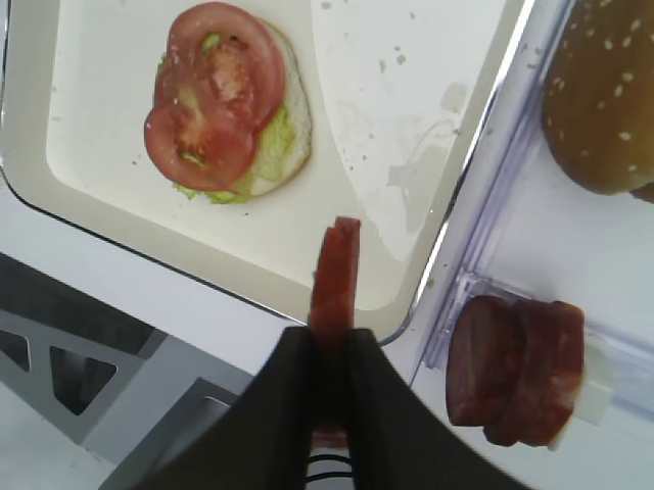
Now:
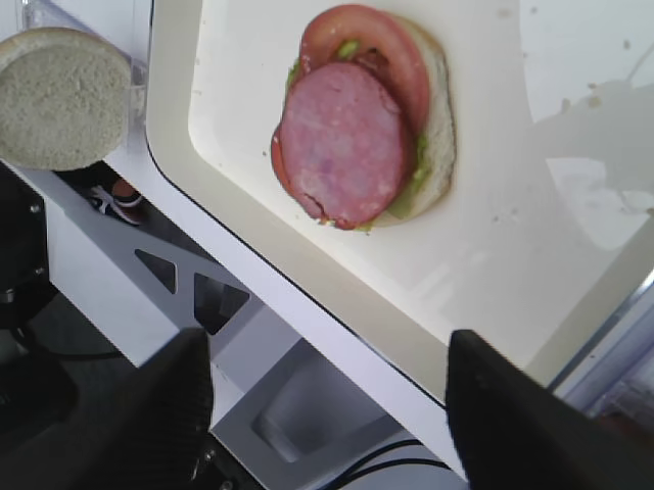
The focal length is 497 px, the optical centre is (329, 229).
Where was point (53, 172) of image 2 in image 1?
out of view
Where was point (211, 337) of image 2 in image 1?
[76, 417]
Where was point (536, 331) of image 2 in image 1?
[400, 257]
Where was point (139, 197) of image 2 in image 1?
out of view
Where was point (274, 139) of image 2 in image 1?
[147, 125]
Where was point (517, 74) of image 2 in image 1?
[346, 50]
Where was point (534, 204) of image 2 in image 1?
[377, 149]
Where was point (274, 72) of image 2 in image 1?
[138, 85]
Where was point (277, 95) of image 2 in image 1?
[143, 105]
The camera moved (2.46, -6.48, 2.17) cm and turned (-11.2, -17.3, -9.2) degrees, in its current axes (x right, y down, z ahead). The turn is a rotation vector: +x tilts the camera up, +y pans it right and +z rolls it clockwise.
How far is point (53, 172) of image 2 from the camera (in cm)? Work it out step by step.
In image 1: out of view, so can't triangulate
Depth by eye ≈ 43.6 cm
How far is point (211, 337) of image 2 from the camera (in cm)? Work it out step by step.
In image 1: (76, 417)
Lens distortion: small
Without the rotation = (76, 417) rotated by (11.2, 17.3, 9.2) degrees = (235, 274)
Parallax in y = 274 - 337 = -63 px
Pixels from centre = 274 - 229 = 45 px
Depth = (focal length · move down - pixels from centre · move ahead) / parallax = (497 · (-6.48) - 45 · 2.17) / (-63) = (-3220.56 - 97.65) / (-63) = -3318.21 / (-63) = 52.7 cm
